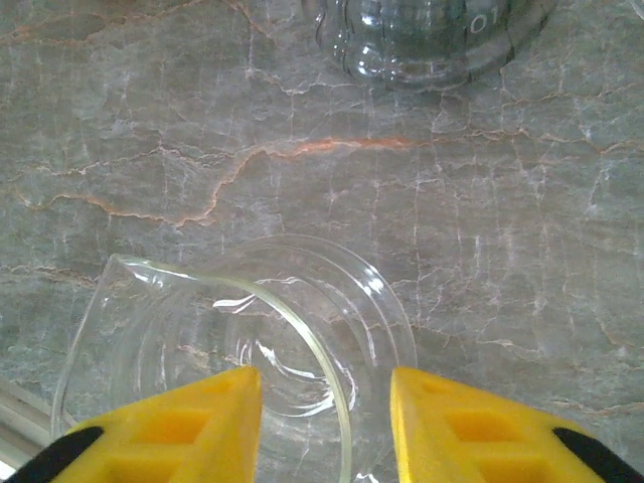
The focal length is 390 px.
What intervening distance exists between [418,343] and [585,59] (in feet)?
0.47

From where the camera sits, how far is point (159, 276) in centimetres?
20.2

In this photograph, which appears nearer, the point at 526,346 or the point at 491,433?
the point at 491,433

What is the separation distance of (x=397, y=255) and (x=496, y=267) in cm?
4.2

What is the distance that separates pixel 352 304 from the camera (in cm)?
18.0

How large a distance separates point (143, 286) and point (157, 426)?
14.9cm

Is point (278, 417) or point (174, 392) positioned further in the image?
point (278, 417)

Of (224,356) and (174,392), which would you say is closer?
(174,392)

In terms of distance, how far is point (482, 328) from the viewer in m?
0.17

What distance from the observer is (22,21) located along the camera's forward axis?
23.3 centimetres

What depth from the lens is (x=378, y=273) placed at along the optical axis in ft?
0.59

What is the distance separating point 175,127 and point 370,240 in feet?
0.39

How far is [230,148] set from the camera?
0.20 metres

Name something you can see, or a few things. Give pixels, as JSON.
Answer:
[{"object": "clear glass vessel", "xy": [242, 352]}]

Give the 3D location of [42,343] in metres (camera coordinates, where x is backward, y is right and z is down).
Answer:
(-0.214, -0.156, 0.058)

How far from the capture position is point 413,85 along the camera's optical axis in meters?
0.16

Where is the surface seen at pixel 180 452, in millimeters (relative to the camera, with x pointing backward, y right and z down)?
(-58, -22, 32)

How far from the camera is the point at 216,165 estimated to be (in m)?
0.20
